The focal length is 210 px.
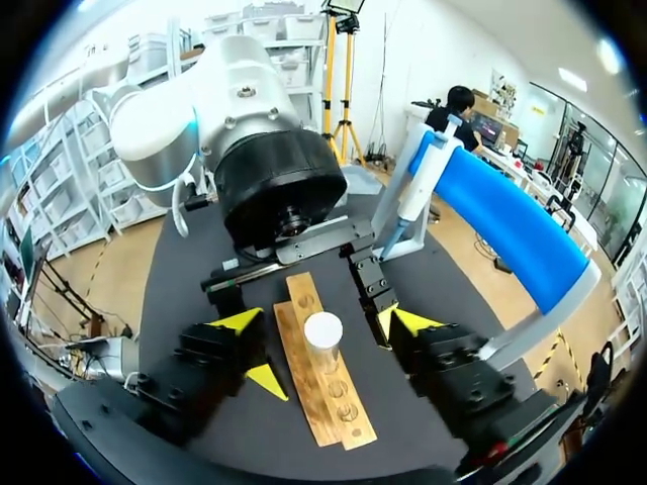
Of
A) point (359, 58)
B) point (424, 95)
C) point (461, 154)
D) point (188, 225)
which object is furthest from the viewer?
point (424, 95)

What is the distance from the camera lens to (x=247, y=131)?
0.453 feet

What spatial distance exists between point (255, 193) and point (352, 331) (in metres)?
0.301

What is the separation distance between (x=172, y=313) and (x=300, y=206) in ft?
1.284

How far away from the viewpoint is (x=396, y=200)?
0.321 meters

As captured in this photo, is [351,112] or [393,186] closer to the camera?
[393,186]

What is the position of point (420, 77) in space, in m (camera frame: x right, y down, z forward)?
(1.191, -2.046, 1.995)

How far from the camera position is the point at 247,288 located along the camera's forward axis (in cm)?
37.2

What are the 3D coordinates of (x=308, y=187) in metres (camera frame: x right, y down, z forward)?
(-0.008, -0.021, 0.092)

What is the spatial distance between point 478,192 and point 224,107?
257mm

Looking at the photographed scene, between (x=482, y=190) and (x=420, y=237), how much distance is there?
255 millimetres

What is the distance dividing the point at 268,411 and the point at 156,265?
0.416 metres

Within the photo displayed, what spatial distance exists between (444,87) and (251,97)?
130.31 inches

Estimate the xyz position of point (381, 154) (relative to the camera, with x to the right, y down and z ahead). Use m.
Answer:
(0.709, -1.077, 2.606)

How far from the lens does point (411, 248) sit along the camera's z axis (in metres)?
0.436

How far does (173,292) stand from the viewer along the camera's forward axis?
1.141 ft

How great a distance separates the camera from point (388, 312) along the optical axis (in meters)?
0.152

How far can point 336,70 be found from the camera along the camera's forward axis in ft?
5.617

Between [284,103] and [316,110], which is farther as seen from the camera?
[316,110]

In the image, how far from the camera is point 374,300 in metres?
0.151

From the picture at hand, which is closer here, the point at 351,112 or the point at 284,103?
the point at 284,103

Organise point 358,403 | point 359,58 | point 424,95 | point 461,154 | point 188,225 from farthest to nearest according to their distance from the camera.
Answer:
point 424,95 → point 359,58 → point 188,225 → point 461,154 → point 358,403

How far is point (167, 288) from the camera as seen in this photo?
13.84 inches
